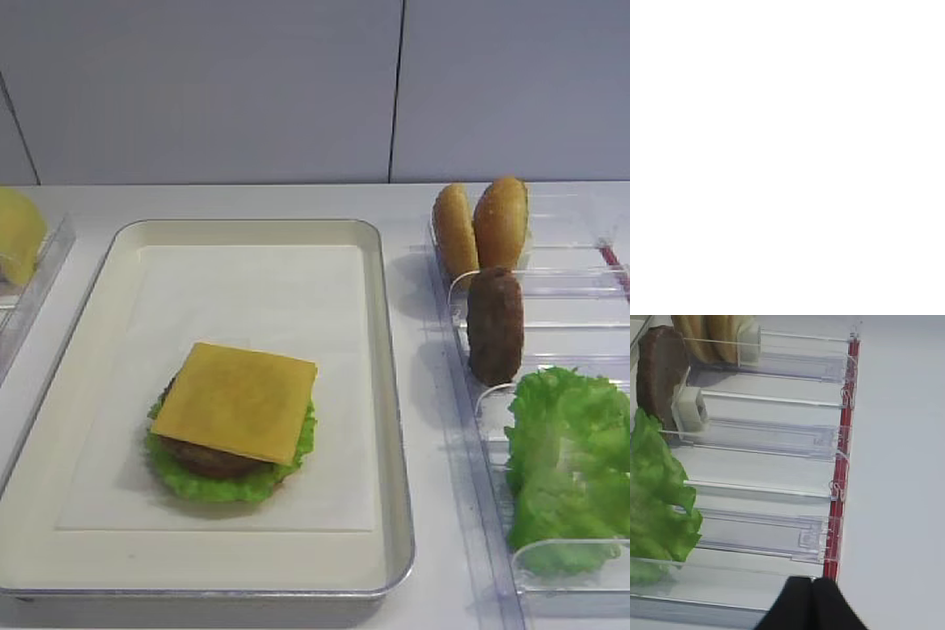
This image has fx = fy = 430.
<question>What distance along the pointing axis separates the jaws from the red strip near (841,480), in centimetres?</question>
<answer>approximately 25.3 centimetres</answer>
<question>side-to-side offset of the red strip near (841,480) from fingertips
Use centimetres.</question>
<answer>2.3 centimetres right</answer>
